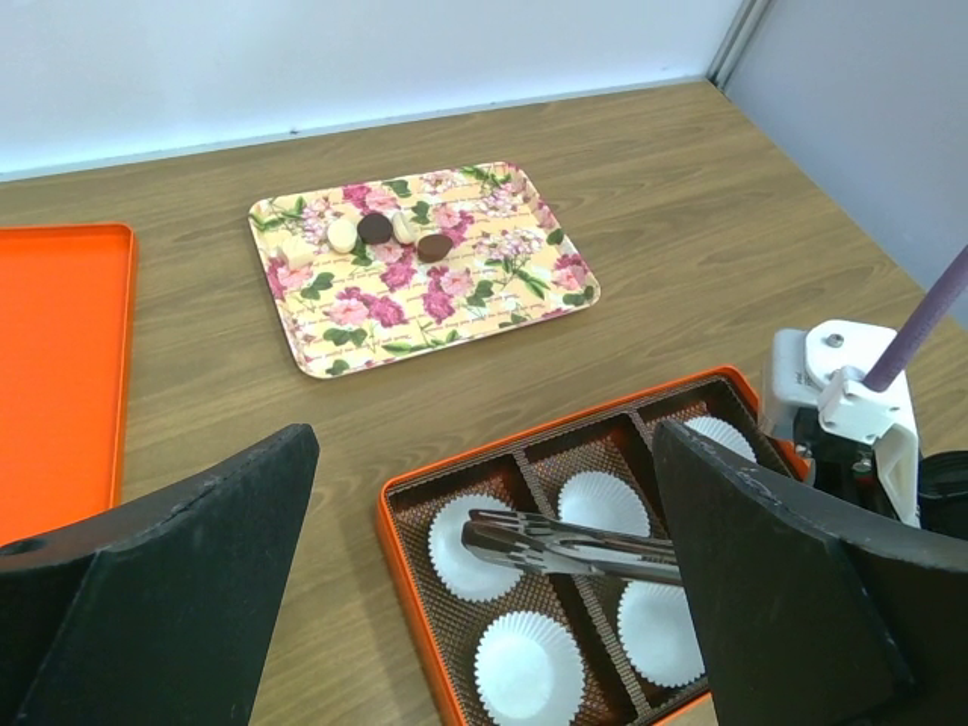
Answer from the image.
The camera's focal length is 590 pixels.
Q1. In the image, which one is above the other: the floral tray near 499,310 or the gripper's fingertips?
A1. the floral tray near 499,310

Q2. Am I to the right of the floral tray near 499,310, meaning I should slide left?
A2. no

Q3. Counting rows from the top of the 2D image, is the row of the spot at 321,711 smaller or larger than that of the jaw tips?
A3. larger

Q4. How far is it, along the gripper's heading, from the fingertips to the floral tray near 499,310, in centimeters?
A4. 31.3 centimeters

